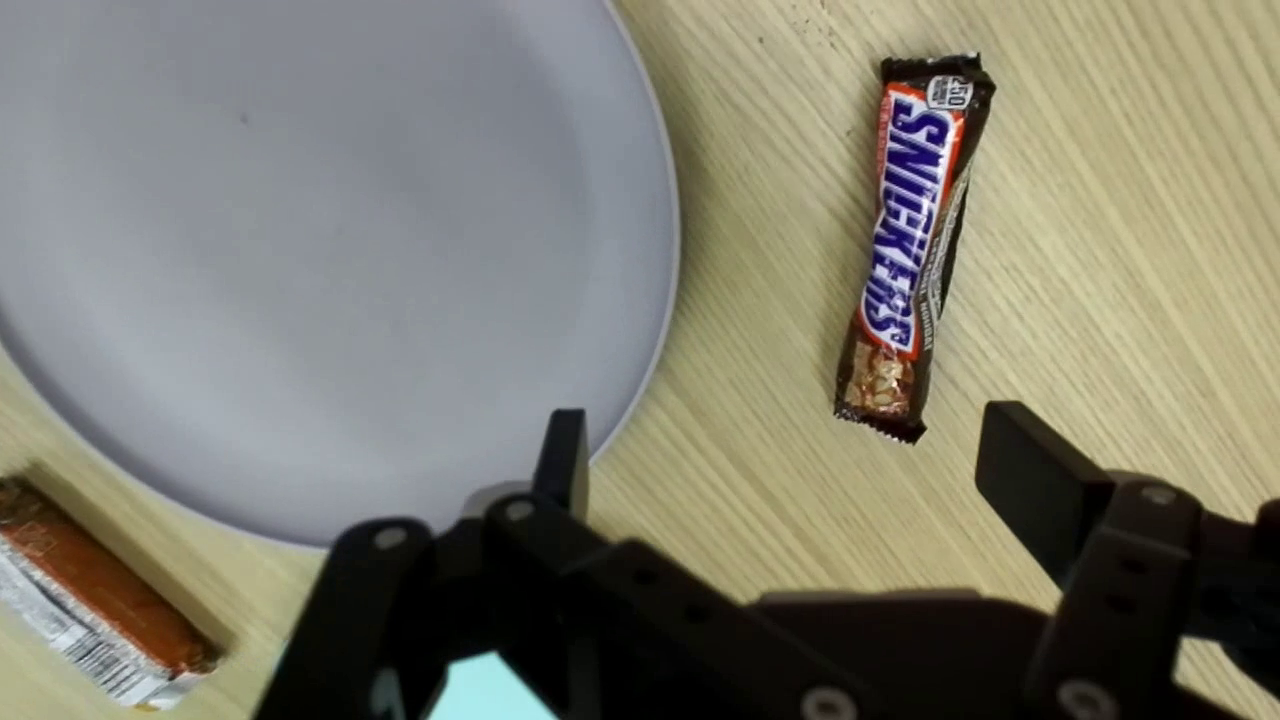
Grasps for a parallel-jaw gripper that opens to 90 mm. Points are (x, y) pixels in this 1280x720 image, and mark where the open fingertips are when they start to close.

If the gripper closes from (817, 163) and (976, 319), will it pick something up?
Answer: Yes

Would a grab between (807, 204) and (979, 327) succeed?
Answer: Yes

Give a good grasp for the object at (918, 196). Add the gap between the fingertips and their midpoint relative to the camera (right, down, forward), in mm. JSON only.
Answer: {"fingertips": [[824, 247], [983, 256]], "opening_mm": 55, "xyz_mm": [89, -35, 254]}

